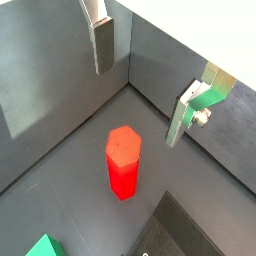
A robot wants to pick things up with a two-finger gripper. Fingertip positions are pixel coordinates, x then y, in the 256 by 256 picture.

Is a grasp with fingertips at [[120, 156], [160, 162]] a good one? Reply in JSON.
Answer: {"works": false, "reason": "finger_hits_object"}

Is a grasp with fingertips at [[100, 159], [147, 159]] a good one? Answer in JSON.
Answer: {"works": true}

